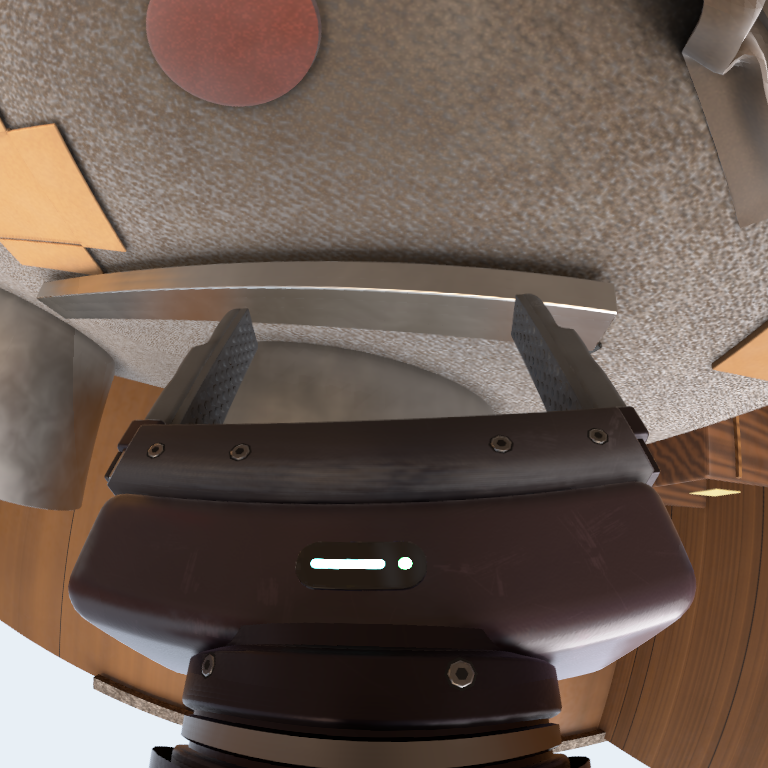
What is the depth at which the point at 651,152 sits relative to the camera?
145 millimetres

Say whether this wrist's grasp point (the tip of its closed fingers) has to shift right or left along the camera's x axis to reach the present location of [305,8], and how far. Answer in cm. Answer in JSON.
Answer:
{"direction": "left", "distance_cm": 3.1}

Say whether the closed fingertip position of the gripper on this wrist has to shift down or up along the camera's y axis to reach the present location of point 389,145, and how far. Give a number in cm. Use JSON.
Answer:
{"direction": "up", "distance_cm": 10.1}

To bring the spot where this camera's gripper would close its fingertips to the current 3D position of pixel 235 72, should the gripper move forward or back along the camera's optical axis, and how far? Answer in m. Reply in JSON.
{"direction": "back", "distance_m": 0.021}

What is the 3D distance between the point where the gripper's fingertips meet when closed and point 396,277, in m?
0.110

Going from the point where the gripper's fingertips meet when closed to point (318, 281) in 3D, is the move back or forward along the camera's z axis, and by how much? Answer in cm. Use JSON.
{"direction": "forward", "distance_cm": 11.0}

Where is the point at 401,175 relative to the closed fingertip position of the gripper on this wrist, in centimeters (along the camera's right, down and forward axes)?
(1.1, -9.3, 4.4)

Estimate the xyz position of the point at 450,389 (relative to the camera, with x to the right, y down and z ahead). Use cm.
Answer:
(8.3, 0.7, 48.9)

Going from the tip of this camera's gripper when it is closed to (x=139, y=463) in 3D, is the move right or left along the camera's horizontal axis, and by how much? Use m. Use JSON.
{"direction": "left", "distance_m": 0.051}

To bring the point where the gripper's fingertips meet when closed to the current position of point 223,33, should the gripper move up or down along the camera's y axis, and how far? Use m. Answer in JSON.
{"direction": "up", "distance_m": 0.132}

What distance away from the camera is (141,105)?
161 mm

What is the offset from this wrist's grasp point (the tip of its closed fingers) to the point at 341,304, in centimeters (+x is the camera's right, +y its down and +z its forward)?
(-3.0, -3.2, 12.5)

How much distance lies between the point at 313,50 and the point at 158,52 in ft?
0.270

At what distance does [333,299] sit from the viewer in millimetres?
282

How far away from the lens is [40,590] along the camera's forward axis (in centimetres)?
142.1

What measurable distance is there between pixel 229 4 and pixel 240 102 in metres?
0.058

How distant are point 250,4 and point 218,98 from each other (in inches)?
2.35

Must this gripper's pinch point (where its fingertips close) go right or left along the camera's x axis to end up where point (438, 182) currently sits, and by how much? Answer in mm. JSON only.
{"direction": "right", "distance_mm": 32}

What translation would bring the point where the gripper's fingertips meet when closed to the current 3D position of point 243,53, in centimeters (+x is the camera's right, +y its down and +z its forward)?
(-6.4, -12.7, -3.1)

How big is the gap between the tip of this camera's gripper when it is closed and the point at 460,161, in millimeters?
106
